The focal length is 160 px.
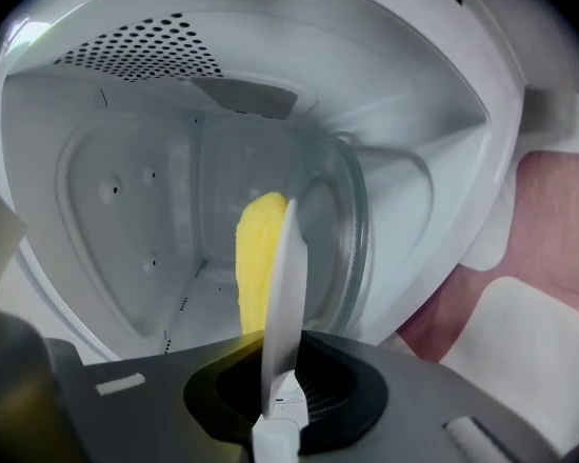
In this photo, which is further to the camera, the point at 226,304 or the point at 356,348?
the point at 226,304

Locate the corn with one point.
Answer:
(257, 260)

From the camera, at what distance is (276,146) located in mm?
227

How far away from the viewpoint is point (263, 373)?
2.54 inches

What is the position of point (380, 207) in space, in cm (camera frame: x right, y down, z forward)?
(4.8, -1.3, 7.7)

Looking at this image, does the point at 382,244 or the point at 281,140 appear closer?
the point at 382,244

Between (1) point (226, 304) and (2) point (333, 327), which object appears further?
(1) point (226, 304)

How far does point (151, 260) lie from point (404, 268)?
26.6 centimetres

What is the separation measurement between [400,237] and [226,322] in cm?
26.3

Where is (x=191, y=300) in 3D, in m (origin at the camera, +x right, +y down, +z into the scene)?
(-0.175, 0.119, 0.238)

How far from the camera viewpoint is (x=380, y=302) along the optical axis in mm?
69

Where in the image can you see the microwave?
(122, 186)

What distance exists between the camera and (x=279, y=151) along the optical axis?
9.14 inches

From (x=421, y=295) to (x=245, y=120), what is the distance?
0.830 ft

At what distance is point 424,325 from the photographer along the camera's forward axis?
0.235 ft

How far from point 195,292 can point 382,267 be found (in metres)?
0.304

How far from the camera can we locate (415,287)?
0.060 metres

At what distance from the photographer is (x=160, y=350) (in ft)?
0.498

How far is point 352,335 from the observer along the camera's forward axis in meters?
0.081
